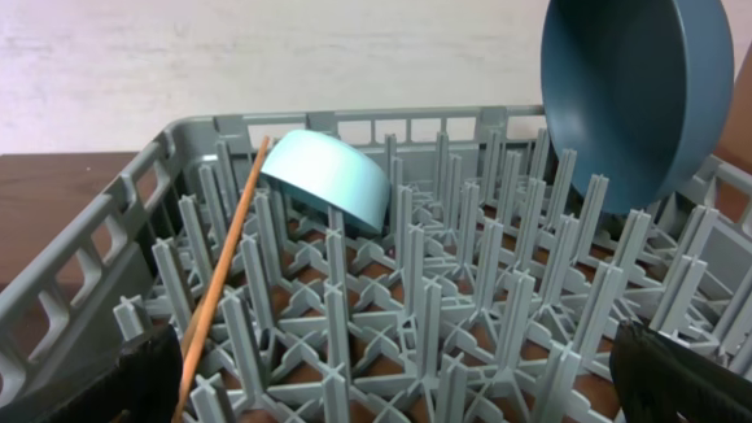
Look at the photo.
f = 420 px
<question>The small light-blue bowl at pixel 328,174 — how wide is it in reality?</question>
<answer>About 5.9cm.</answer>
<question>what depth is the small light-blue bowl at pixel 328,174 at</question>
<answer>Its depth is about 31.0cm.</answer>
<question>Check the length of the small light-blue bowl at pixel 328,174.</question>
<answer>10.0cm end to end.</answer>
